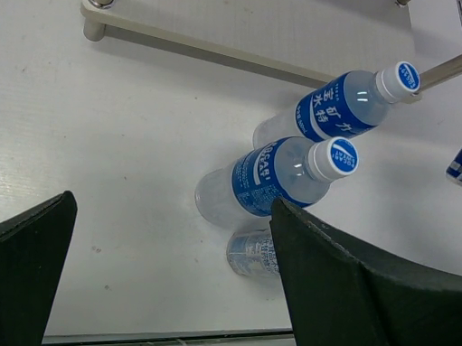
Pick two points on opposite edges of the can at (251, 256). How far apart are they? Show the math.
True span: about 5.4 cm
Edge pixels: (249, 231), (254, 279)
Span in the image = sqrt((254 - 249)^2 + (279 - 231)^2) = 48 px
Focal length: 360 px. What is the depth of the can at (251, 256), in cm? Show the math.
Distance from the camera = focal length * true span / span in the image = 360 * 5.4 / 48 = 40.5 cm
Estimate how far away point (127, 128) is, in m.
0.419
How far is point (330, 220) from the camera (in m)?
0.493
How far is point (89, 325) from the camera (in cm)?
35.5
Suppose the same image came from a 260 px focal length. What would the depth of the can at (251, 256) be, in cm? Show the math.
Distance from the camera = focal length * true span / span in the image = 260 * 5.4 / 48 = 29.2 cm
